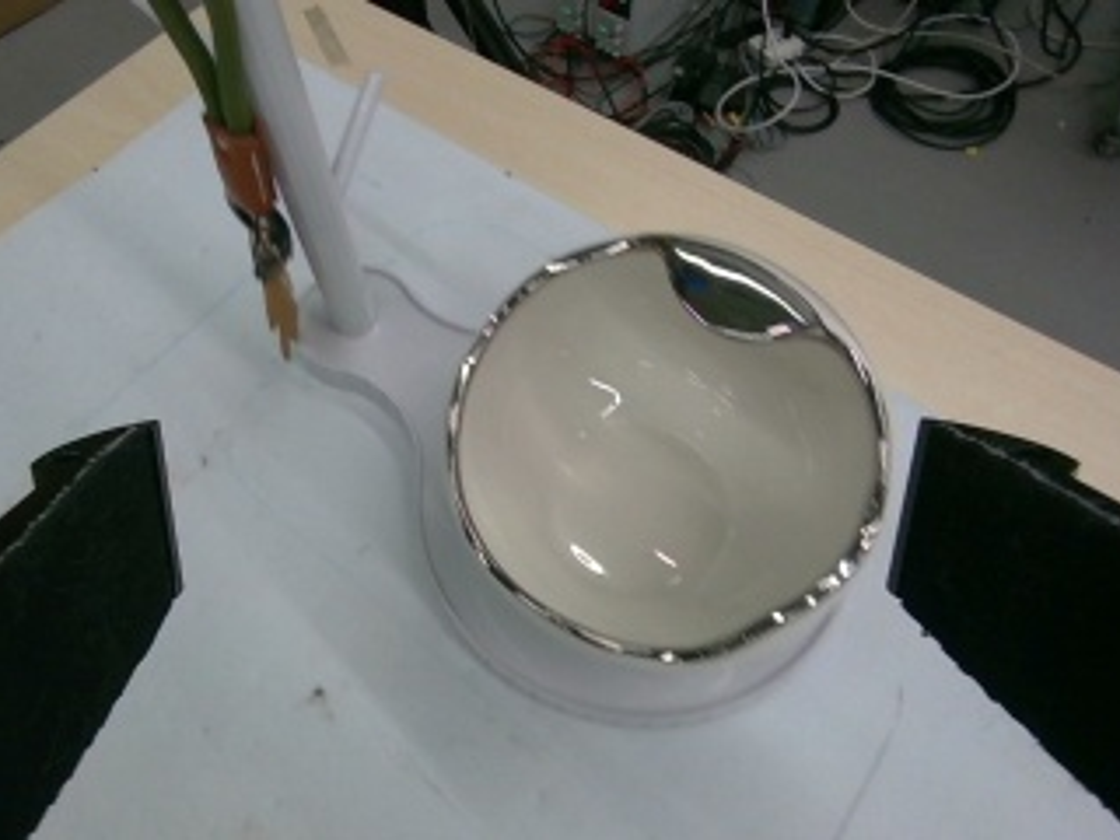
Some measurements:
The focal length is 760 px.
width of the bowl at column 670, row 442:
121 mm
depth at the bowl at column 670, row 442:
297 mm
